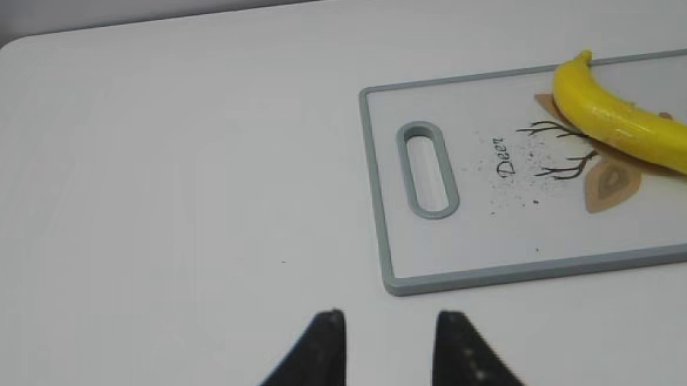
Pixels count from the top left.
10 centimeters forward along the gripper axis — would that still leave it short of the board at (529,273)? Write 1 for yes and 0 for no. 1
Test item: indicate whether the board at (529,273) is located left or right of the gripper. Right.
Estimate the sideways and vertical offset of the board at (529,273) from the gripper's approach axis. 10.3 centimeters to the right / 11.8 centimeters down.
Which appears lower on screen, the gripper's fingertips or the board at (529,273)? The gripper's fingertips.
